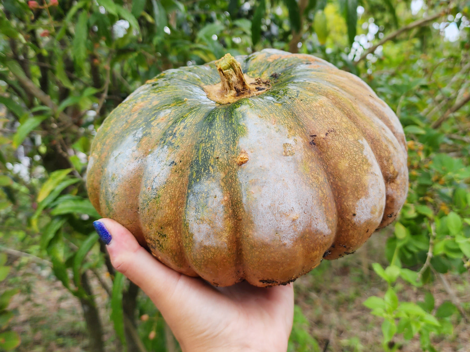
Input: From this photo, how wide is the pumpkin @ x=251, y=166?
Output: 0.276 metres
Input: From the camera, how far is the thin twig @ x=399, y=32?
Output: 0.571 metres
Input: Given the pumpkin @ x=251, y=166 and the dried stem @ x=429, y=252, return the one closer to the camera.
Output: the pumpkin
